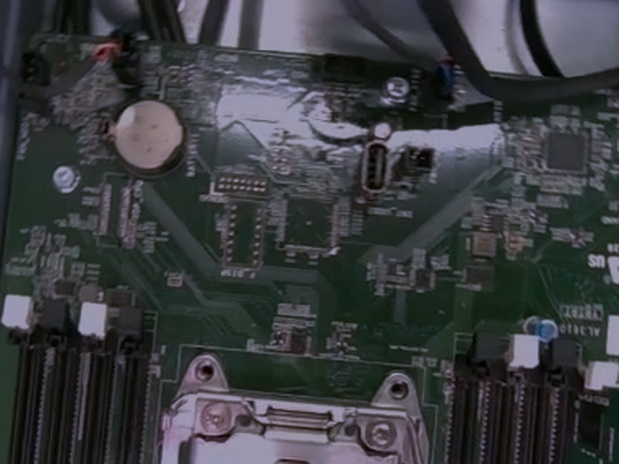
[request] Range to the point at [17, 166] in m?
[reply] approximately 0.188 metres
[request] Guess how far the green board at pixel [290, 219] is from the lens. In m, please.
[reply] approximately 0.190 metres
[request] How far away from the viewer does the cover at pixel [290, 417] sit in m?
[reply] approximately 0.176 metres
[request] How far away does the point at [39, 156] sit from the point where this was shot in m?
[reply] approximately 0.188 metres
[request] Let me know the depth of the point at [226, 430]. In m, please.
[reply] approximately 0.174 metres
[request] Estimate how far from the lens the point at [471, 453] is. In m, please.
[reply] approximately 0.181 metres
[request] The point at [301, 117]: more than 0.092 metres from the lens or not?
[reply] yes
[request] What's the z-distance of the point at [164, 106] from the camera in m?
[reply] approximately 0.187 metres
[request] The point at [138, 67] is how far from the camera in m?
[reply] approximately 0.191 metres
